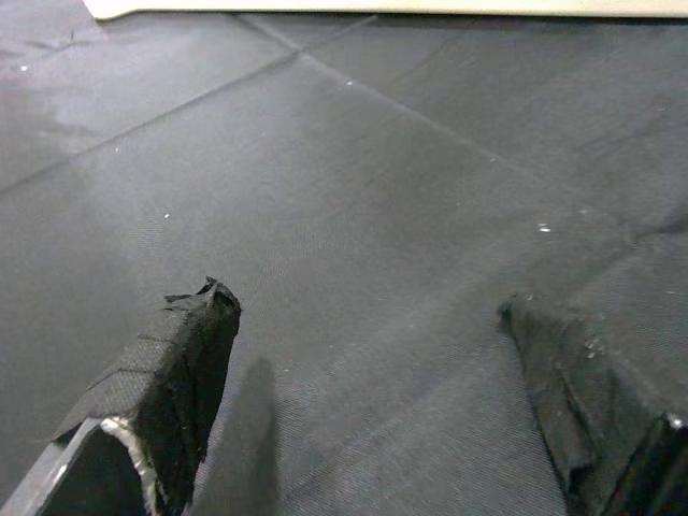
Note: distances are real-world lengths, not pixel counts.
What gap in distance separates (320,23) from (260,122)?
10.8 centimetres

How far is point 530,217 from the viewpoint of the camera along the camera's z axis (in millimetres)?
143

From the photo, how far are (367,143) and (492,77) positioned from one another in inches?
2.72

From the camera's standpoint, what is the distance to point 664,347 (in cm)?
10.5

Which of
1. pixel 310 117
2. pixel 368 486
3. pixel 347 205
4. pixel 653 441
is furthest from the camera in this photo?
pixel 310 117

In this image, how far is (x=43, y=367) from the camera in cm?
14.5

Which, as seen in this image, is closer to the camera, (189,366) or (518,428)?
(189,366)

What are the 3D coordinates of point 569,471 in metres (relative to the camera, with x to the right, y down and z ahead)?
(0.038, 0.037, 0.073)

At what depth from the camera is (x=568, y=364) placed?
0.077m

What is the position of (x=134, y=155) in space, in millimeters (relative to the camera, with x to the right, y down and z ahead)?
(-110, -52, 227)

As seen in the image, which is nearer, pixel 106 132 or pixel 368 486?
pixel 368 486

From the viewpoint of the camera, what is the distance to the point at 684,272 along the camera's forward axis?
0.118 metres

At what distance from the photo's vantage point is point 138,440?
6.1cm

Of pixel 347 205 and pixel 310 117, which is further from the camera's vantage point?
pixel 310 117

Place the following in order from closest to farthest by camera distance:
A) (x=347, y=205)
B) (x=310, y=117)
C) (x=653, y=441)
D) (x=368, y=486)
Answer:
(x=653, y=441)
(x=368, y=486)
(x=347, y=205)
(x=310, y=117)

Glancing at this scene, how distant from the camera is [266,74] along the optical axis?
0.837 feet

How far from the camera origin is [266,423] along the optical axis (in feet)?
0.378

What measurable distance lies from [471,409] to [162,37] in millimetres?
349

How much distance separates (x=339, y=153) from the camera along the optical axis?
19.1 cm

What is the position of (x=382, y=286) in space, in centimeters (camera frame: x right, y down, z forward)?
(1.2, 1.0, 13.7)

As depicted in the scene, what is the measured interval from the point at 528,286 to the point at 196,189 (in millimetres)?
144

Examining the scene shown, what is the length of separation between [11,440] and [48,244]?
92mm

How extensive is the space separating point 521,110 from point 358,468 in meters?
0.155
